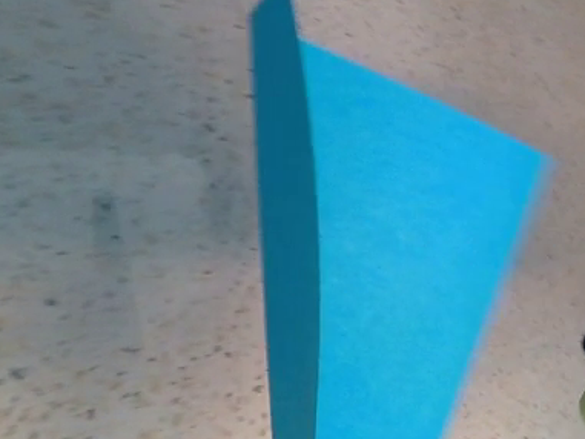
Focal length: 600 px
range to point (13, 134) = 0.211 m
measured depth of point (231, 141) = 0.266 m
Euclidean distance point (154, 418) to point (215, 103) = 0.133 m
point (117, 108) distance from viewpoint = 0.236 m
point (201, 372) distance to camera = 0.238 m
